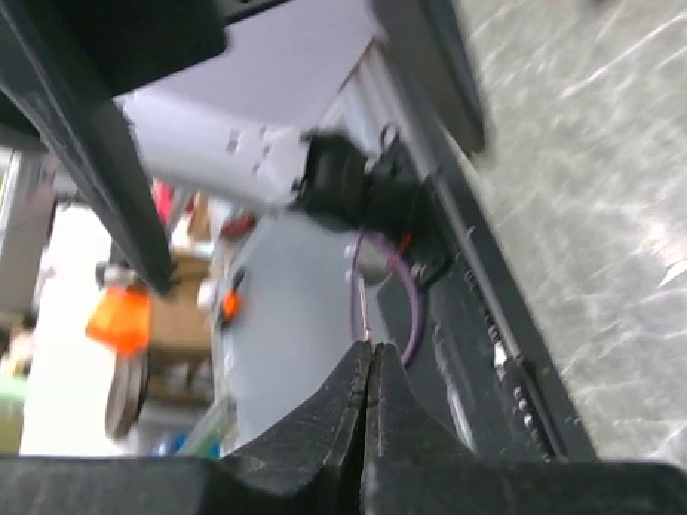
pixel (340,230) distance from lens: 60.2 centimeters
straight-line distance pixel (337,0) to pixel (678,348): 60.2 centimeters
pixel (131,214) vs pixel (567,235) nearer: pixel (131,214)
